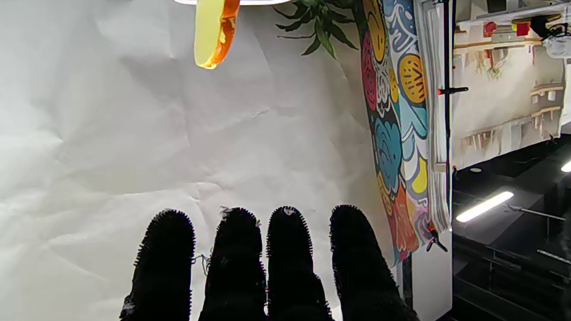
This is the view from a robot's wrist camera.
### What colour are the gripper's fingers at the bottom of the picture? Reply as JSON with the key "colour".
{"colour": "black"}

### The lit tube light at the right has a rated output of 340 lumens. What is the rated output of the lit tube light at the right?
340 lumens

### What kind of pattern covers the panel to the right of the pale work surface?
It has a colourful, cartoon-like pattern of doodles and rounded shapes with dark outlines.

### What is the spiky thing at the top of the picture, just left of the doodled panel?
Green pineapple-like leaves

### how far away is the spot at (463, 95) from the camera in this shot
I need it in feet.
That's 8.3 feet.

